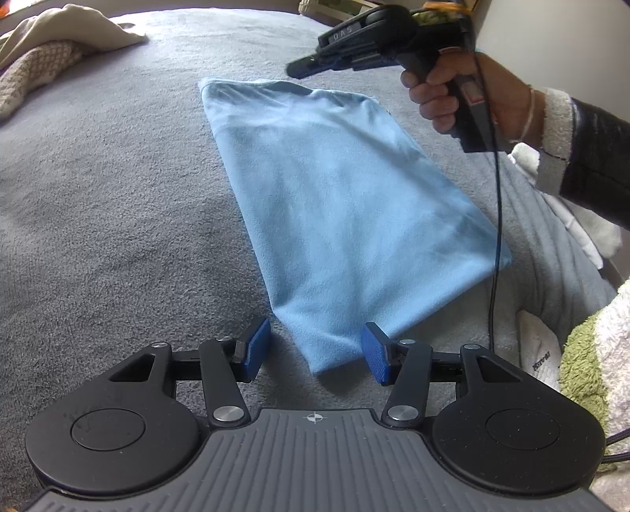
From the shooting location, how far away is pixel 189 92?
0.269 meters

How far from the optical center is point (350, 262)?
0.188 m

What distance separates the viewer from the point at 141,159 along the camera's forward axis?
0.192 metres

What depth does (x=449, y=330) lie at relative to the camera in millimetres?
195

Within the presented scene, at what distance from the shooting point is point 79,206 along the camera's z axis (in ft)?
0.495

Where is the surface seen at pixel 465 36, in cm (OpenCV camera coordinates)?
(12.3, -18.5, 16.7)

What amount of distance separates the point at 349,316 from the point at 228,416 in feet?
0.372

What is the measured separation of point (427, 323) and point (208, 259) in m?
0.149

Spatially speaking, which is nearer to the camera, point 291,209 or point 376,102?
point 291,209

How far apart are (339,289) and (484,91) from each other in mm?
202

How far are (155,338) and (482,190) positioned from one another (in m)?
0.396

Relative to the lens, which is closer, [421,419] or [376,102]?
[421,419]

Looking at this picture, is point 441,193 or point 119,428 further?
point 441,193

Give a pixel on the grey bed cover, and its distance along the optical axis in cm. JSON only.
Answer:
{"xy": [99, 197], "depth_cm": 16.0}

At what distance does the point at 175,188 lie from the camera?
0.612 ft

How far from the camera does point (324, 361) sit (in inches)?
5.75

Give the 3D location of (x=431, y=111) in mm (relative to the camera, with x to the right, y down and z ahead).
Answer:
(102, -132, 222)

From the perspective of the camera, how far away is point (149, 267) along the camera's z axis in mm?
149

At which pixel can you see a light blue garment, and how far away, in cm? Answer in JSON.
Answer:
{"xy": [335, 205], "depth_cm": 21.6}

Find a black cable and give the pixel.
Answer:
(499,217)
